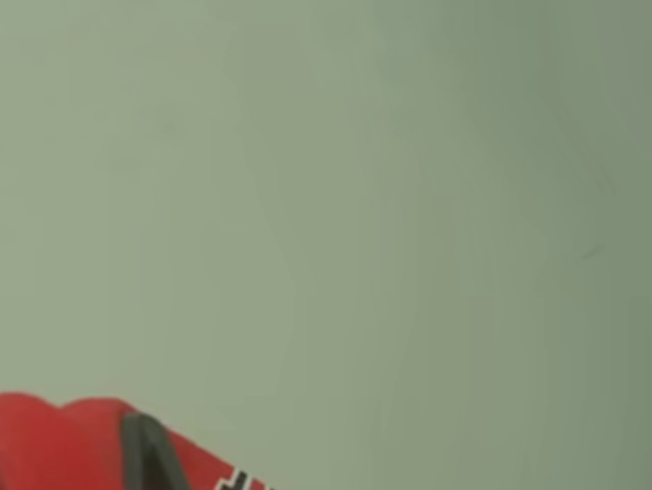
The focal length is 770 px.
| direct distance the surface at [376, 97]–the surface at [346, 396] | 202 millimetres |
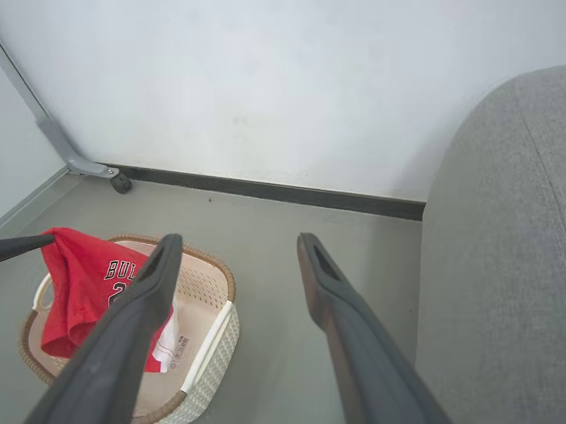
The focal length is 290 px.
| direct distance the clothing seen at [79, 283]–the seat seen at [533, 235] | 402 millimetres |
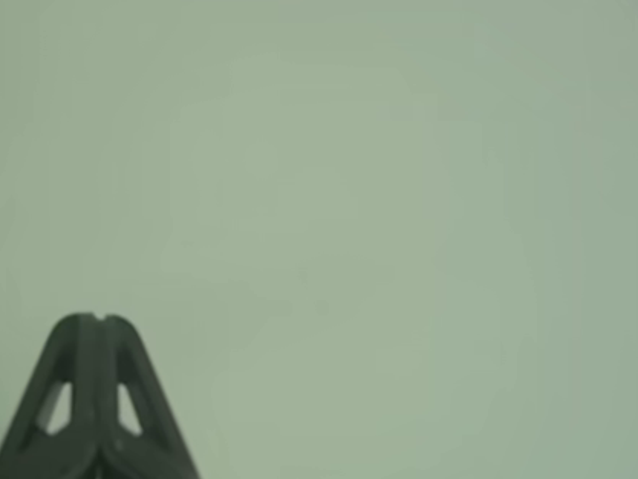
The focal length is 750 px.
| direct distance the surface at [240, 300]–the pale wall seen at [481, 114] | 214 millimetres |
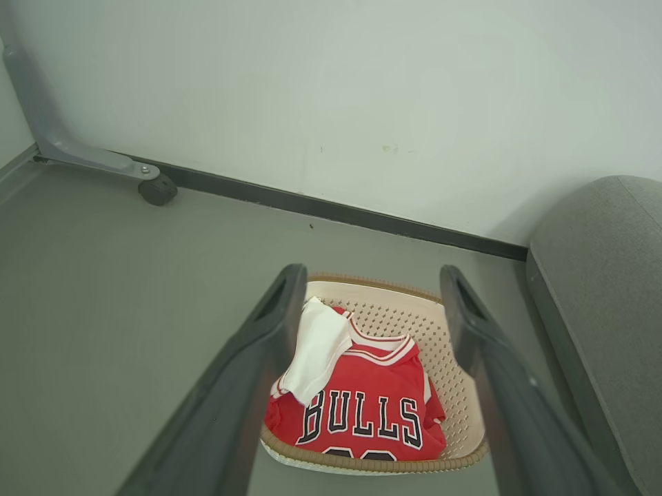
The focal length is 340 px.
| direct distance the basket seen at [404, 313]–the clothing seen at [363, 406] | 157 millimetres |
